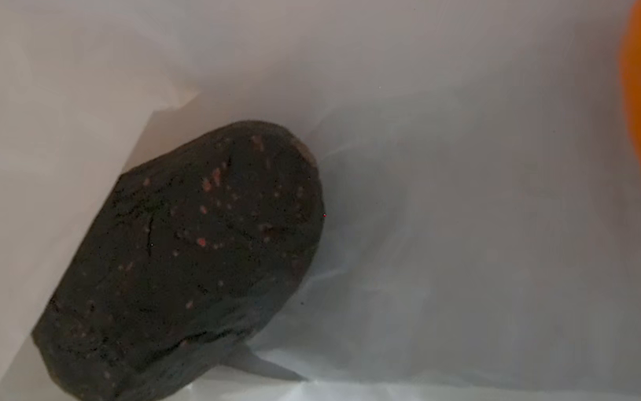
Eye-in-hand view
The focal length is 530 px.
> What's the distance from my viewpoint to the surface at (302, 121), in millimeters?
~155 millimeters
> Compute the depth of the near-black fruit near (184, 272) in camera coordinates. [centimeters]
~11.6 centimeters
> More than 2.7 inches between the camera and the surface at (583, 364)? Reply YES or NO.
YES
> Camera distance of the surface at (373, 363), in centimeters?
~14.5 centimeters
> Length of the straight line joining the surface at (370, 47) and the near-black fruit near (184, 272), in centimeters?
~7.6 centimeters
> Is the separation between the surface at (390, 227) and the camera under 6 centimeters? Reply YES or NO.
NO
